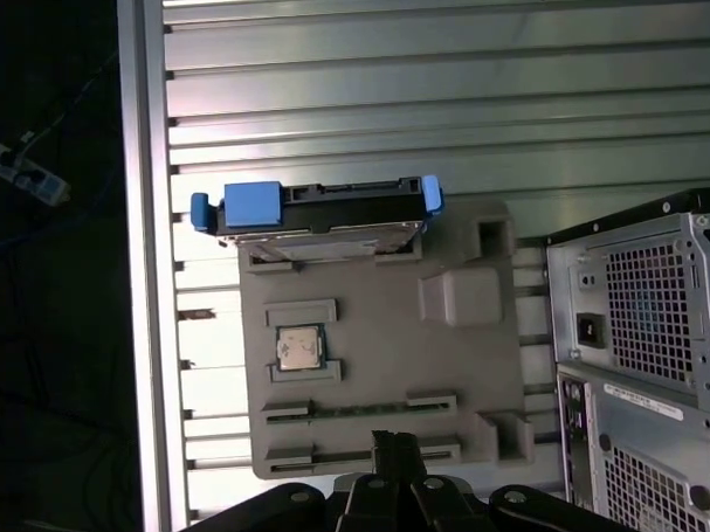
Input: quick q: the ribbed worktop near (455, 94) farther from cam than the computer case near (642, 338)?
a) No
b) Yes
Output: b
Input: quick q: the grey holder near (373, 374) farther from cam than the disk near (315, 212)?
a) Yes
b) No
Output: a
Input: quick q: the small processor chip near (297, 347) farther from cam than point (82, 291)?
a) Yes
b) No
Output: b
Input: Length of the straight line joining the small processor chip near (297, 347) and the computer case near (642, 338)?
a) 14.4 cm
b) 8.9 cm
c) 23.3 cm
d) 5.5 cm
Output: c
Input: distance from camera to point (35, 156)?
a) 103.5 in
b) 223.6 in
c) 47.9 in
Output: c
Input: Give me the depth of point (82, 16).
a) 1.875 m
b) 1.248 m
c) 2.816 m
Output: b
